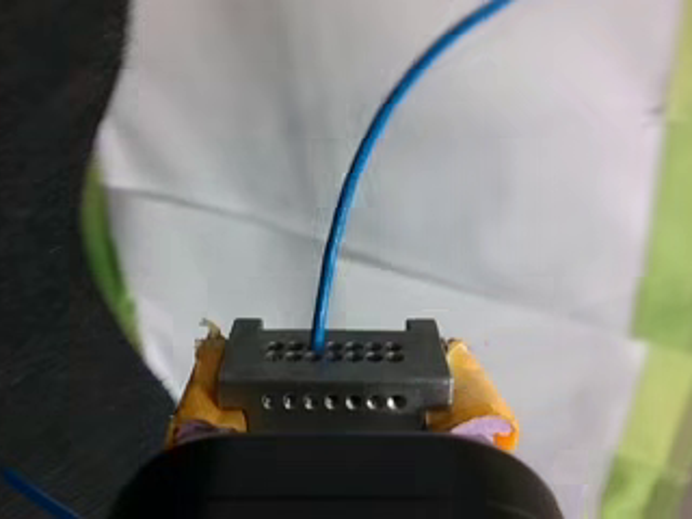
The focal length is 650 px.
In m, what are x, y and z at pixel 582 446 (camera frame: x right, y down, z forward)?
(0.144, 0.114, 0.400)

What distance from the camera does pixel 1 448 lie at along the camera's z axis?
1.484ft

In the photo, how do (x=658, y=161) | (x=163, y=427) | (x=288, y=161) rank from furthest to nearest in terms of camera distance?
(x=163, y=427) > (x=288, y=161) > (x=658, y=161)

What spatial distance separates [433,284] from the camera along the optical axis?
1.313ft

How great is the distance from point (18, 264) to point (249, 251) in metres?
0.165

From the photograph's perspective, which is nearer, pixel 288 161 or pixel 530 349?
pixel 530 349

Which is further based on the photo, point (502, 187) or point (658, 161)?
point (502, 187)

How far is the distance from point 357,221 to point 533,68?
141mm

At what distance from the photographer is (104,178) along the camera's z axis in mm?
497

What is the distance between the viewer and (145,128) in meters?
0.462

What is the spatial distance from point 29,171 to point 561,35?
33.8 centimetres

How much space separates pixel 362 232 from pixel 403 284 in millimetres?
42

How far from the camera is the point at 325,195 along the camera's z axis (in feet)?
1.368

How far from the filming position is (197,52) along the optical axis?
0.414m

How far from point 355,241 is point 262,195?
0.074 metres

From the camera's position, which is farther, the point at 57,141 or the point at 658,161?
the point at 57,141

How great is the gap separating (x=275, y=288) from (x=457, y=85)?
0.666 ft

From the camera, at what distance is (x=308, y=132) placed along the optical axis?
40.2 cm

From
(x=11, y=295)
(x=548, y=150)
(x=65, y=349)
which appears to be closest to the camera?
(x=548, y=150)

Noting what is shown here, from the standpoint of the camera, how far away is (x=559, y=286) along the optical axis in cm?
36.3

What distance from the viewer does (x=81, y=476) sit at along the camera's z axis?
0.494m

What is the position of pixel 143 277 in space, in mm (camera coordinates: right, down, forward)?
(-166, 15, 529)

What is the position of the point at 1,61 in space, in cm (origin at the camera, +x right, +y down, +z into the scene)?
(-20.1, -11.5, 37.8)
